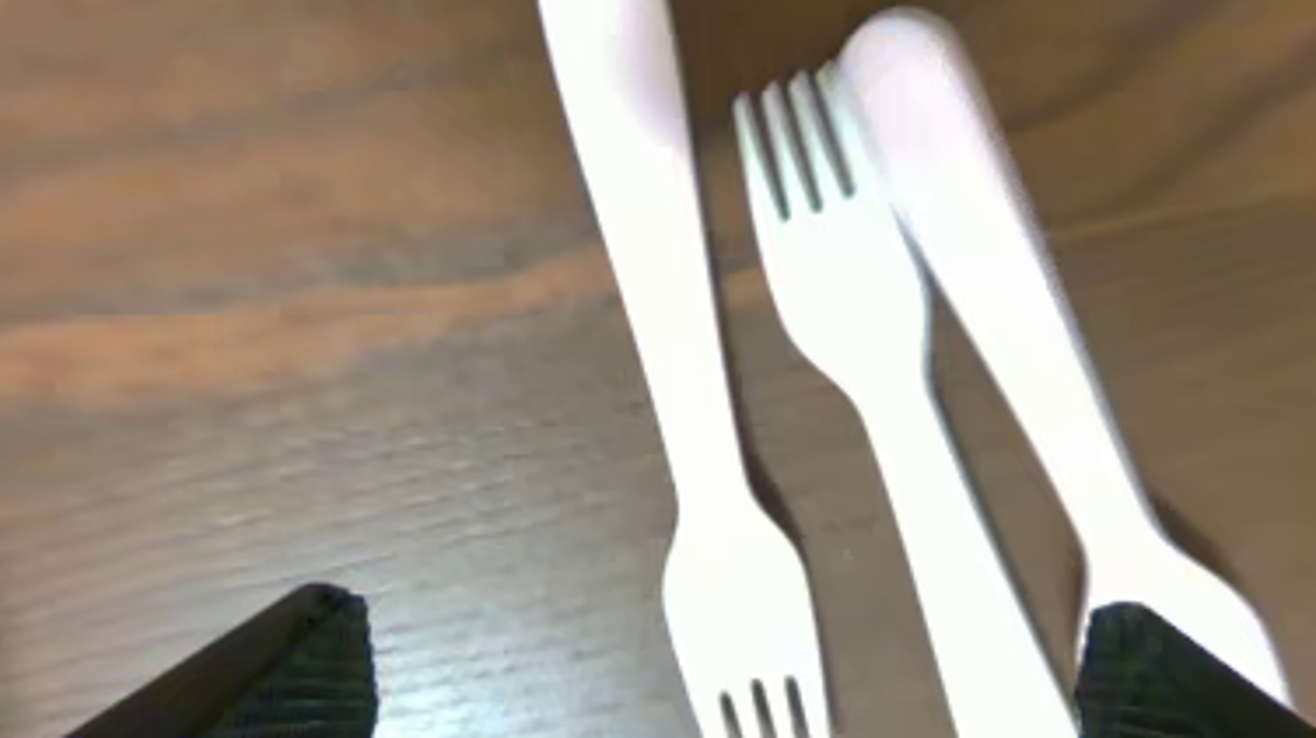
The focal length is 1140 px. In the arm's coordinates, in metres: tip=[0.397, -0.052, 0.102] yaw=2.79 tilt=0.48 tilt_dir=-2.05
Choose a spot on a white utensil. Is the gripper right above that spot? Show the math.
White utensil: at (740, 599)
Spot straight below the gripper: (679, 490)
Offset right in the image ≈ 0.012 m
Offset up in the image ≈ -0.020 m
Image right, in the arm's axes = (cos(yaw), sin(yaw)) = (cos(2.79), sin(2.79)) = (-0.939, 0.344)
Image up, in the arm's axes = (-sin(yaw), cos(yaw)) = (-0.344, -0.939)
Move = offset right * image right + offset up * image up = 0.012 * (-0.939, 0.344) + (-0.020) * (-0.344, -0.939) = (-0.004, 0.023) m
New position = tip + move = (0.397, -0.052) + (-0.004, 0.023) = (0.393, -0.029) m
Distance to move = sqrt((-0.004)^2 + 0.023^2) = 0.023 m
Lined up (within 0.02 m)? 0.023 >= 0.02, so no
